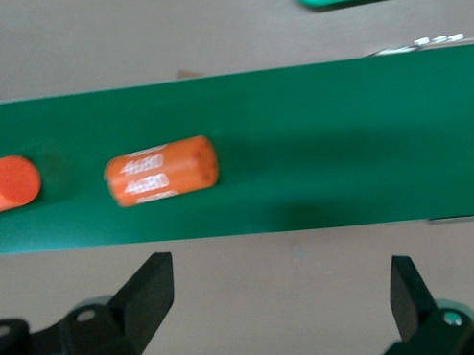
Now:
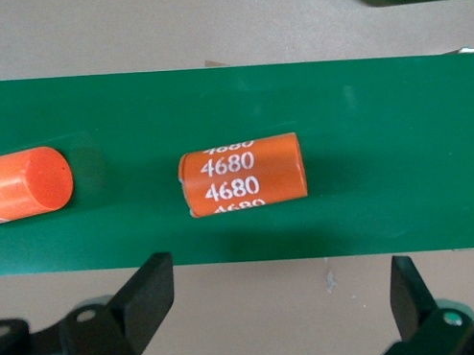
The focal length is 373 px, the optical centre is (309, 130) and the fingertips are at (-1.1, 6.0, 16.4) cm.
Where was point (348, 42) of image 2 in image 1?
[297, 45]
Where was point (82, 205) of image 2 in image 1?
[48, 199]
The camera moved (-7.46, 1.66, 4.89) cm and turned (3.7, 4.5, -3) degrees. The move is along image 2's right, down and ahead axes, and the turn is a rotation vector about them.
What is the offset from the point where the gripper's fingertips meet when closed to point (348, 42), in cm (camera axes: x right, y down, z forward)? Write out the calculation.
In image 1: (297, 45)
Lens distortion: small
Corrected for the turn = (297, 45) rotated by (-3.7, -4.5, 3) degrees = (272, 68)
Disparity in x = 272 - 348 = -76 px
Pixels from centre = 272 - 309 = -37 px
Depth = (focal length * move right - pixels from centre * move ahead) / disparity = (373 * (-7.46) - (-37) * 4.89) / (-76) = (-2782.58 - (-180.93)) / (-76) = -2601.65 / (-76) = 34.2 cm
Right of the camera = (x - centre x) * depth / focal length = (348 - 309) * 34.2 / 373 = 3.6 cm
Down from the camera = (y - centre y) * depth / focal length = (42 - 130) * 34.2 / 373 = -8.1 cm
From the fingertips = (right, down, depth) - fingertips = (3.6, -8.1, 34.2) - (-1.1, 6.0, 16.4) = (4.7, -14.1, 17.8) cm
Between the fingers? no
